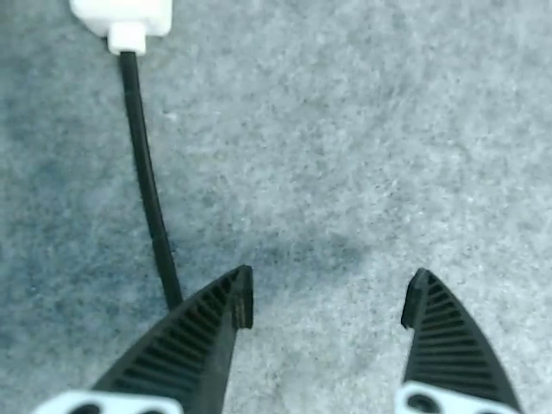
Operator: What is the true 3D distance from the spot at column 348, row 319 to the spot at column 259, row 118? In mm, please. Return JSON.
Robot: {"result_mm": 80}
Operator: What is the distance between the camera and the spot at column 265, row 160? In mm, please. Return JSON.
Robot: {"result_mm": 141}
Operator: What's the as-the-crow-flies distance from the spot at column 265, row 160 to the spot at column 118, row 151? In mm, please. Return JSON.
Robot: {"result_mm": 52}
